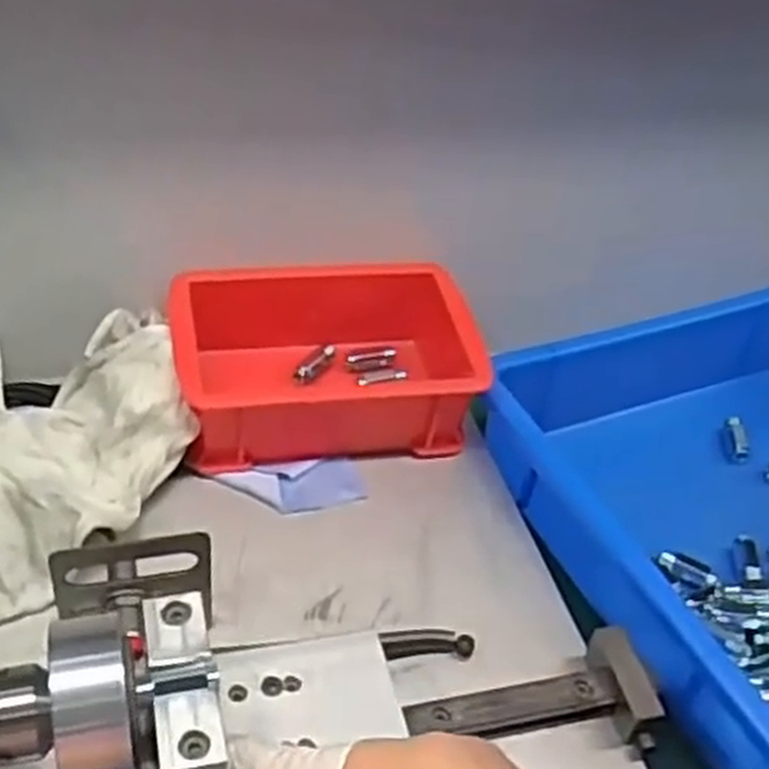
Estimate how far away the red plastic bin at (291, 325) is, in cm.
48.6
